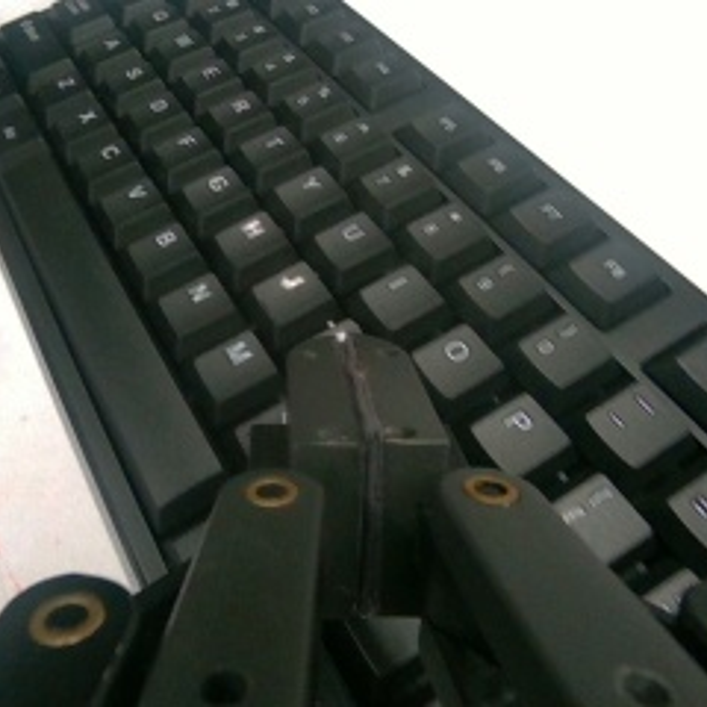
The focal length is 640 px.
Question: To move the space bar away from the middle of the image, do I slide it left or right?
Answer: left

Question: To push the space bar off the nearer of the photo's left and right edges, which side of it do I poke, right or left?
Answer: right

